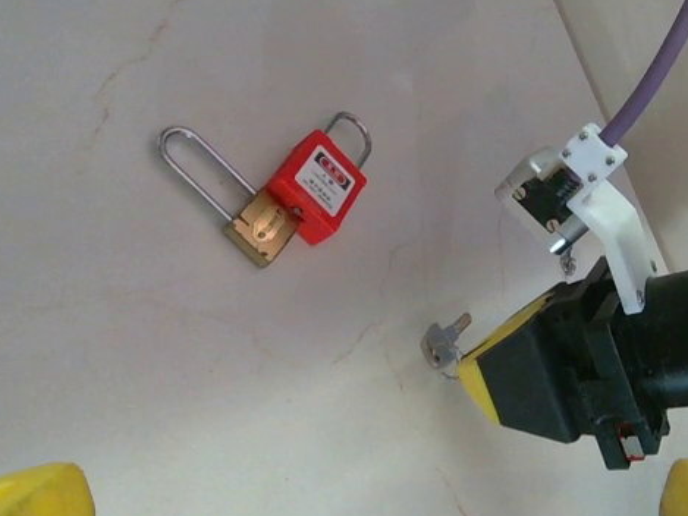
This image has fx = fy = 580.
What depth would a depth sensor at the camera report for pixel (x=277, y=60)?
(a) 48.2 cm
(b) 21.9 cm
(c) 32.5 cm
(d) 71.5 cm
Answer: c
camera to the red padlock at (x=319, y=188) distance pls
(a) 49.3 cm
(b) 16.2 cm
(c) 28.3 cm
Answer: c
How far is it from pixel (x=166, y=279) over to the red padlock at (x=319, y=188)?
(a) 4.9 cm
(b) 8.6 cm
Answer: b
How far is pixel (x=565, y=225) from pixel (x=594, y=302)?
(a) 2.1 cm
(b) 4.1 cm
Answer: b
